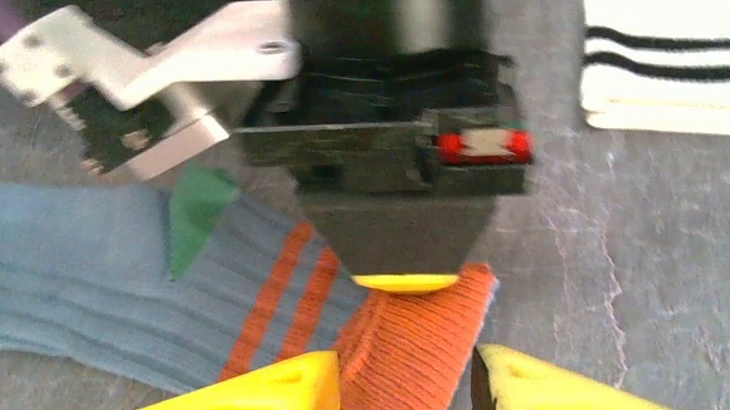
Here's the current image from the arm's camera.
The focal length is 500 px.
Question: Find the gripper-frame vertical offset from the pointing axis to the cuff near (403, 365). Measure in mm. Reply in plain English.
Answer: Move 56 millimetres down.

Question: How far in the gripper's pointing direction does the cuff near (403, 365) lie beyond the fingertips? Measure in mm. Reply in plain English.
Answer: 57 millimetres ahead.

